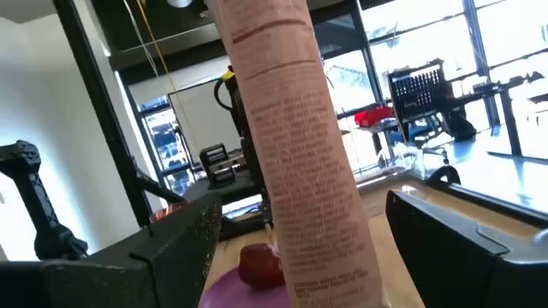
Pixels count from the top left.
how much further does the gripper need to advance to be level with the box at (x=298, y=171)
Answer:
Close to 3.0 cm.
